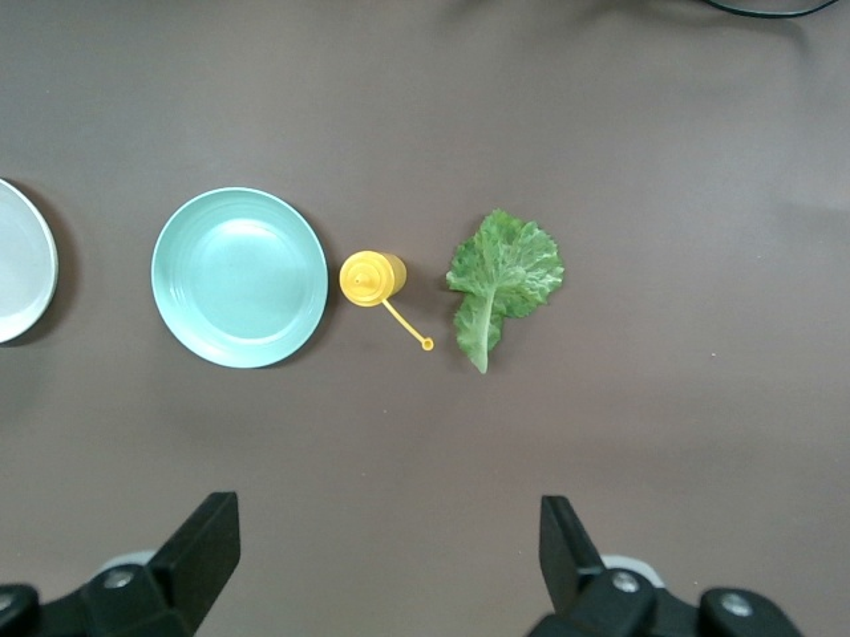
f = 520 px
Between the green lettuce leaf at pixel (509, 266) and the yellow squeeze bottle at pixel (373, 278), the end effector is closest to the yellow squeeze bottle.
